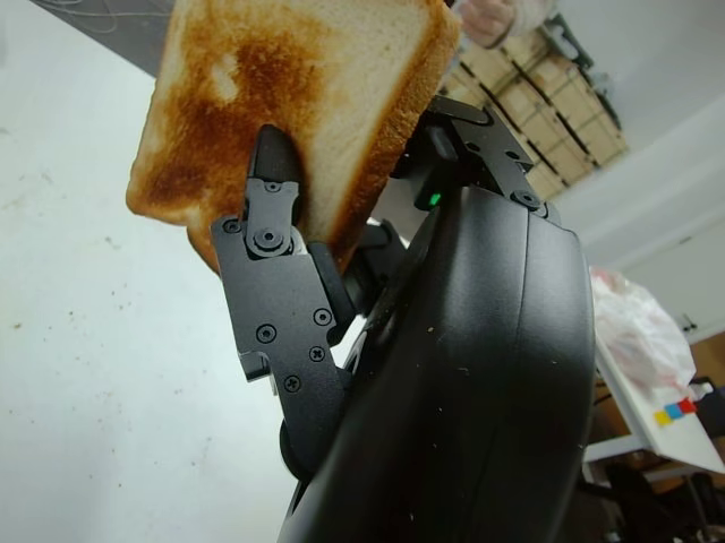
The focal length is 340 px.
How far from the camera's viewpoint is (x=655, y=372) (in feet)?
3.523

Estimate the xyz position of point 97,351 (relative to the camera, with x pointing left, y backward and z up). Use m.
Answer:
(0.169, -0.225, -0.056)

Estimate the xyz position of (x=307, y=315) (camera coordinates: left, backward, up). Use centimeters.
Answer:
(1.0, -7.5, -1.1)

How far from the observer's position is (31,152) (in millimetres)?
265

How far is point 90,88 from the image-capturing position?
13.45 inches

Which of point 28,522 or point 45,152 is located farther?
point 45,152

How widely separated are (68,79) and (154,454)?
1.172 feet

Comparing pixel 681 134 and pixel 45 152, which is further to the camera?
pixel 681 134

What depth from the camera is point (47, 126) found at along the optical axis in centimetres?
28.8

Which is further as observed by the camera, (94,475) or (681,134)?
(681,134)

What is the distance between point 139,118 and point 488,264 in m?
0.427

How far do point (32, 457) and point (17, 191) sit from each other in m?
0.186

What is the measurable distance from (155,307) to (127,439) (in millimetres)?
96

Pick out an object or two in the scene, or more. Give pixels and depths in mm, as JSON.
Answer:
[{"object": "toast", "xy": [284, 108], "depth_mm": 101}]

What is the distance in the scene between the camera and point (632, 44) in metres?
3.213

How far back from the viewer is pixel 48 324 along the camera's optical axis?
214mm

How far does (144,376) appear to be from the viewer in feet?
0.772

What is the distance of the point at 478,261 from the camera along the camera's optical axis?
0.066m
